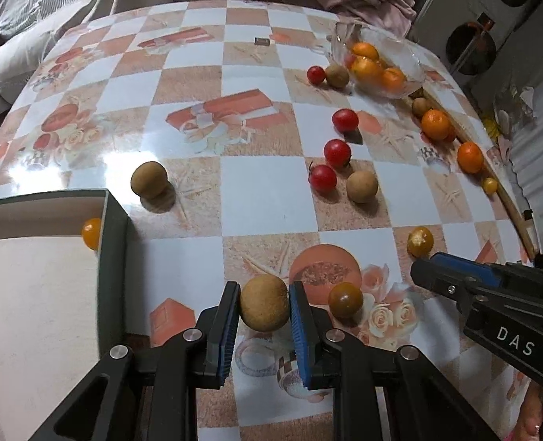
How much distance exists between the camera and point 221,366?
0.213 feet

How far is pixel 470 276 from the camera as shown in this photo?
3.91 inches

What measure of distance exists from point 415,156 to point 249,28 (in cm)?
27.7

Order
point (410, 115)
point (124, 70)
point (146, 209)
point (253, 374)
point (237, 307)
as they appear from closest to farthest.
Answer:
1. point (237, 307)
2. point (253, 374)
3. point (146, 209)
4. point (124, 70)
5. point (410, 115)

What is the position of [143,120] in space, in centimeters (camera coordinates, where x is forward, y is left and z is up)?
(18.2, 11.2, 8.9)

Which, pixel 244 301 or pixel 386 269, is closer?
pixel 244 301

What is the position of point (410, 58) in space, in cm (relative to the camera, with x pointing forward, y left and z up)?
(23.9, -19.0, 22.0)

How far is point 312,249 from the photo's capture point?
165 mm

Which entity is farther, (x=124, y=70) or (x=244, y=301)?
(x=124, y=70)

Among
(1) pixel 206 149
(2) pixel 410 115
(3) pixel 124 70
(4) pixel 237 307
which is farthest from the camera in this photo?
(2) pixel 410 115

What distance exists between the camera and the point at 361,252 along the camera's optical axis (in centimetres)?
17.0

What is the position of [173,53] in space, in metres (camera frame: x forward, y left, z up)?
(0.225, 0.115, 0.200)

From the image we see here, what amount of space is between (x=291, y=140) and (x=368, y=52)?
7.43 inches

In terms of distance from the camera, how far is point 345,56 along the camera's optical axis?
216 millimetres

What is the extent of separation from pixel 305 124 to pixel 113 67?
242 mm

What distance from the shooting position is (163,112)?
7.43 inches

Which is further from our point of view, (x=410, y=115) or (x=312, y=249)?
(x=410, y=115)

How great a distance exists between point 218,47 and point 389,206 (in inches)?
10.26

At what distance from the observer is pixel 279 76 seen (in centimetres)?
23.0

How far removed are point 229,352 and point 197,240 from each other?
0.090 meters

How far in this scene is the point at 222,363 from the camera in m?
0.066

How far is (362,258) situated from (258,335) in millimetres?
90

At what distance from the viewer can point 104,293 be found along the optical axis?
0.104 metres
